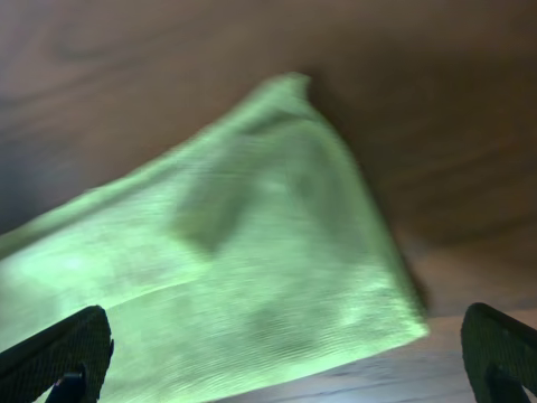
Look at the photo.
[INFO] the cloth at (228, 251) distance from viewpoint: 7.1 inches
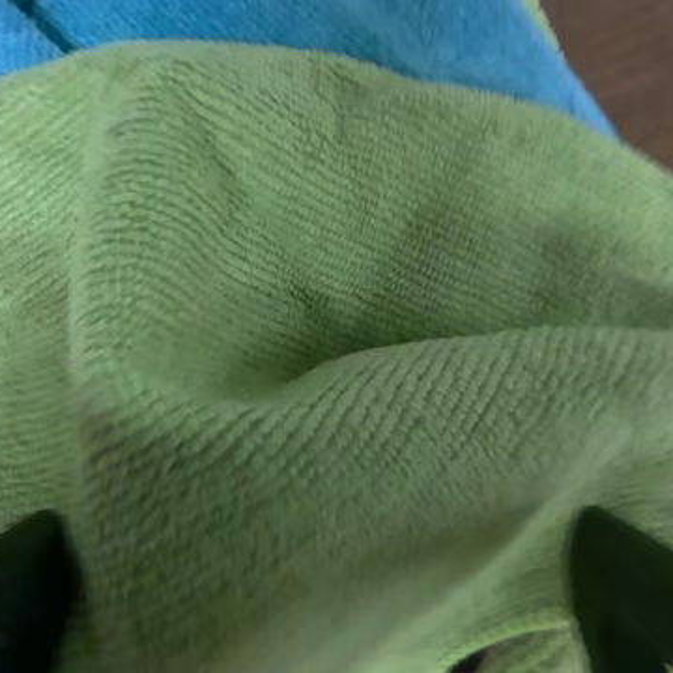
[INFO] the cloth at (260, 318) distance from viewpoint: 3.9 inches
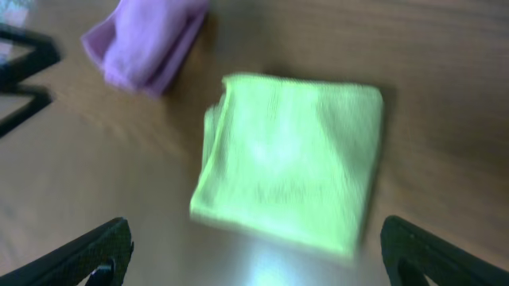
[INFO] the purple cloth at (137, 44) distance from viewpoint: 12.6 inches
